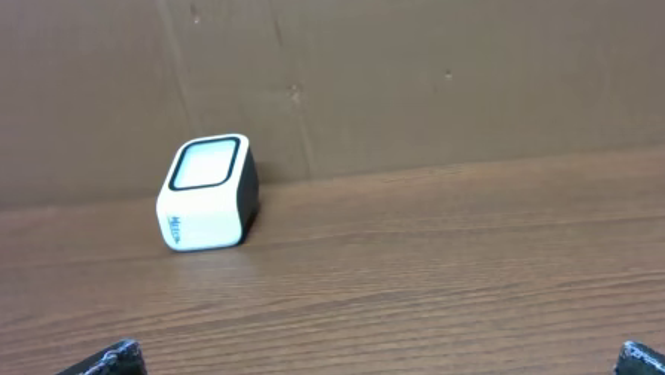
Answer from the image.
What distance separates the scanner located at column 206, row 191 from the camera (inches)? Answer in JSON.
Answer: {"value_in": 20.8}
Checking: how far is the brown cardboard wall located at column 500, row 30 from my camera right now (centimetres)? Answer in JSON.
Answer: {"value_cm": 54.2}
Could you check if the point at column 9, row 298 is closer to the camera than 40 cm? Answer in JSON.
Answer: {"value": false}
